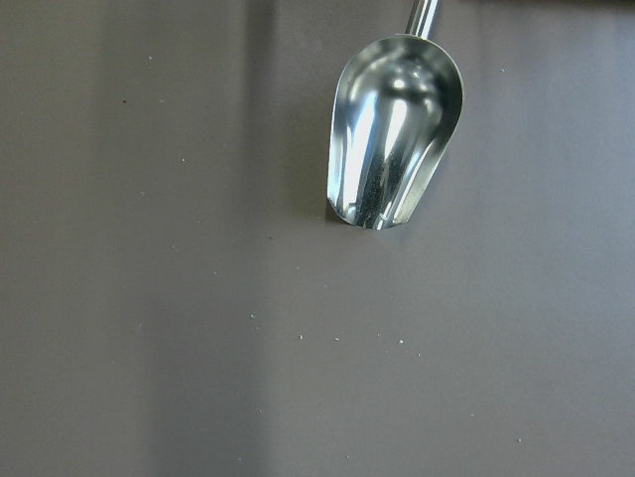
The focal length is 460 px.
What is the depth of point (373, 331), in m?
0.369
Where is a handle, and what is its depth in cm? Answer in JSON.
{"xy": [422, 17], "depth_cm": 34.5}
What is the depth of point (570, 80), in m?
0.390
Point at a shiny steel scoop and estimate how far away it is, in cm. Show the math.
Pixel: (400, 88)
Endpoints: (335, 103), (456, 123)
Size in the image = sqrt((456 - 335)^2 + (123 - 103)^2) = 123 px
Physical size ≈ 9.3 cm
Depth = focal length * physical size / size in the image = 460 * 9.3 / 123 = 34.8 cm
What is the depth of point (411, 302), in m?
0.371
